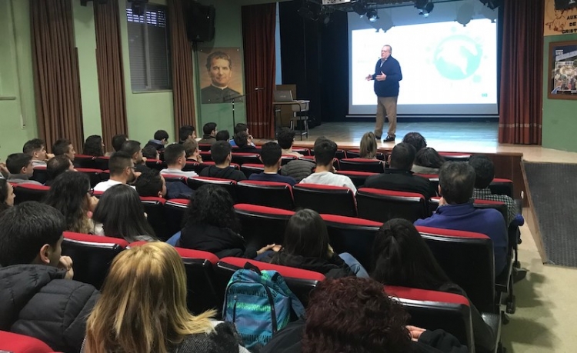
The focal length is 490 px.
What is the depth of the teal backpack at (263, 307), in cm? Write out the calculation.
Edge pixels: (234, 272), (279, 331)
Real size: about 23.0 cm
Size in pixels = sqrt((279 - 234)^2 + (331 - 272)^2) = 74 px
Depth = focal length * real size / size in pixels = 490 * 23.0 / 74 = 152.3 cm
